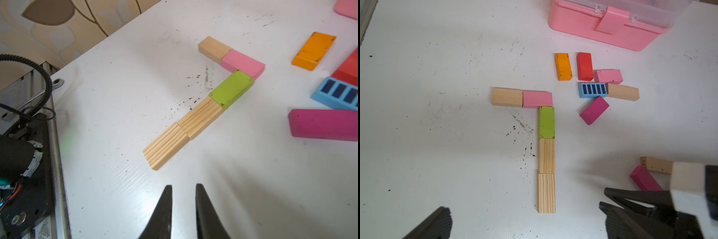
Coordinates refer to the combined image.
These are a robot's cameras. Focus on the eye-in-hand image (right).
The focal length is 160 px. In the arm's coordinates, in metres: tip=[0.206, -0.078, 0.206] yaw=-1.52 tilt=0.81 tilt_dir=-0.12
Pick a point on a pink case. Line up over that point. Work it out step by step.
Pink case: at (574, 27)
Spot straight below the gripper: (509, 194)
Offset right in the image ≈ 0.132 m
Offset up in the image ≈ 0.333 m
Image right, in the arm's axes = (cos(yaw), sin(yaw)) = (cos(-1.52), sin(-1.52)) = (0.051, -0.999)
Image up, in the arm's axes = (-sin(yaw), cos(yaw)) = (0.999, 0.051)
Move = offset right × image right + offset up × image up = 0.132 × (0.051, -0.999) + 0.333 × (0.999, 0.051) = (0.339, -0.115) m
Target = tip + move = (0.206, -0.078) + (0.339, -0.115) = (0.545, -0.193) m
Distance to move = √(0.339² + (-0.115)²) = 0.358 m
Lined up to begin with (within 0.02 m)? 0.358 ≥ 0.02, so no
